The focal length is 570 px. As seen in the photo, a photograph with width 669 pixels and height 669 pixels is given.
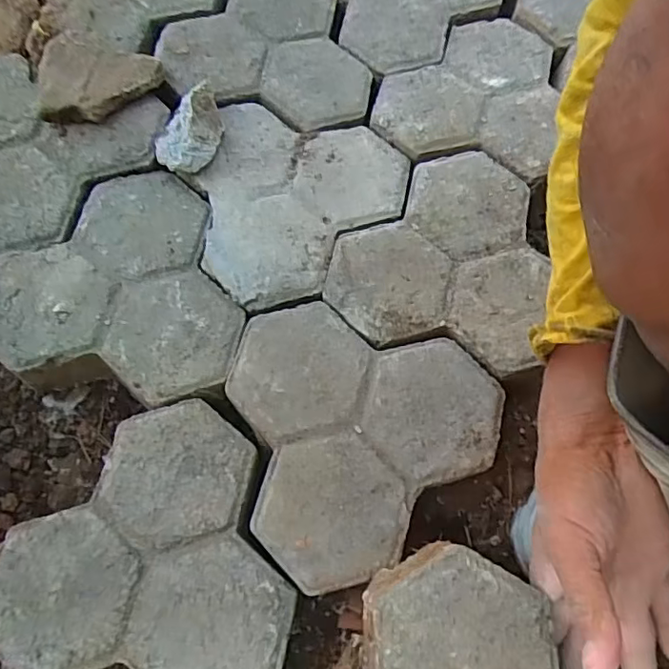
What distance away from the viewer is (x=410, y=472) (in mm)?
393

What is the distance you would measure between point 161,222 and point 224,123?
103 mm

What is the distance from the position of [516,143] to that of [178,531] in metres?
0.402

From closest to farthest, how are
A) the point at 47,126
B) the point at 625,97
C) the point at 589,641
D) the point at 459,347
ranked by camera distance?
the point at 625,97 → the point at 589,641 → the point at 459,347 → the point at 47,126

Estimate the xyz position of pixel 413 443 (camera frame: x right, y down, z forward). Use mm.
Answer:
(55, 76, 398)

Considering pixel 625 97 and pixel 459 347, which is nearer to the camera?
pixel 625 97

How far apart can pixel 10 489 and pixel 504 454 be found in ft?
1.238

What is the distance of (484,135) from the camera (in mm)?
490

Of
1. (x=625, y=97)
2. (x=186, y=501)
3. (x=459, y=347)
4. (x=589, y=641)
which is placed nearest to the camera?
(x=625, y=97)

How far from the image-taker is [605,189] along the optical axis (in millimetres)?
161

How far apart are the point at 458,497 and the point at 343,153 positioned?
0.298 m

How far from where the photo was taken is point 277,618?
0.361 metres

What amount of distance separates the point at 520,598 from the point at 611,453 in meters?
0.094

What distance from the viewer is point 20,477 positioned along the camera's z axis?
17.15 inches

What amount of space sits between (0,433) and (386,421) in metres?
0.294

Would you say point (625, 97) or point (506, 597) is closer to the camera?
point (625, 97)

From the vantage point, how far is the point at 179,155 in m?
0.455

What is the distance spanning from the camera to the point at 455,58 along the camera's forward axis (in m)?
0.529

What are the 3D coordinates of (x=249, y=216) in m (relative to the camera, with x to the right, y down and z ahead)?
(-0.069, -0.095, 0.461)

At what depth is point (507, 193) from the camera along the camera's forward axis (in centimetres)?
47.0

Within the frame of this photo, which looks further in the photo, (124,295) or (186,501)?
(124,295)

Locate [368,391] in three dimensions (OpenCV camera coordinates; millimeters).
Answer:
(24, 41, 409)

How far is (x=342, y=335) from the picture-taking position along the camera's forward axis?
1.385 ft
